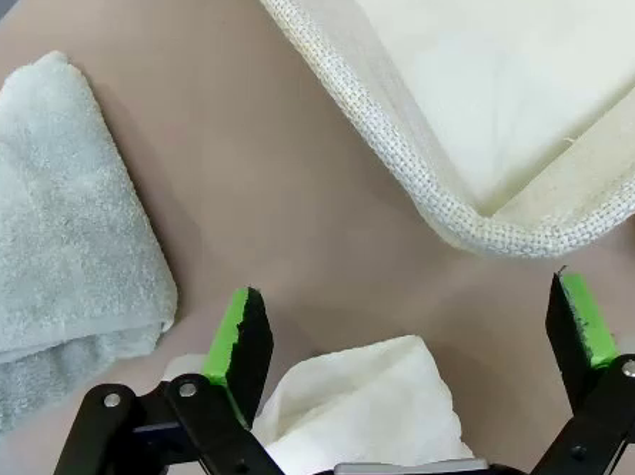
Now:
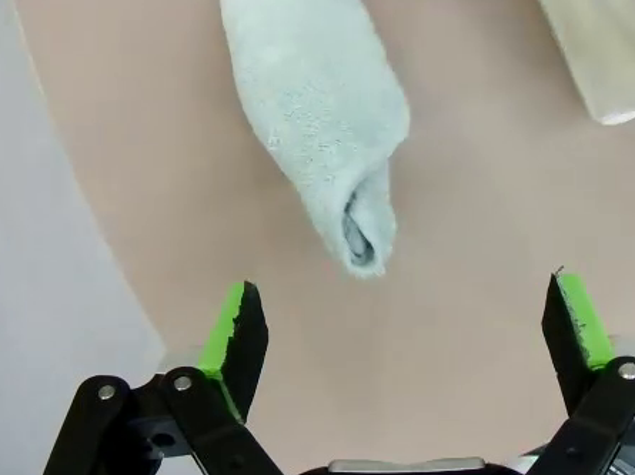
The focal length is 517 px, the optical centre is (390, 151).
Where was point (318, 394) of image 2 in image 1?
out of view
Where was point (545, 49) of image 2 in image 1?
[376, 157]
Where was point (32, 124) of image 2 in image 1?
out of view
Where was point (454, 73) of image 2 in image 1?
[251, 222]
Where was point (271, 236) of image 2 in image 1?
hidden
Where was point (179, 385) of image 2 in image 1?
on the gripper
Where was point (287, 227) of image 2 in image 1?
hidden
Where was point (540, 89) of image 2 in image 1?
[379, 219]
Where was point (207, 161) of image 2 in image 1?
hidden
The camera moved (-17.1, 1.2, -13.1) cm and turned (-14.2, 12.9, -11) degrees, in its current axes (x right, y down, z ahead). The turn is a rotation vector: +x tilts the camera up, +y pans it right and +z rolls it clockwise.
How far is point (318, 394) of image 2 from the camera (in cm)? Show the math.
In image 1: out of view, so can't triangulate
Depth ≈ 38.9 cm
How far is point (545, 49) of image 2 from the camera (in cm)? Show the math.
In image 1: (376, 157)
Lens distortion: too large to triangulate
Depth ≈ 36.7 cm
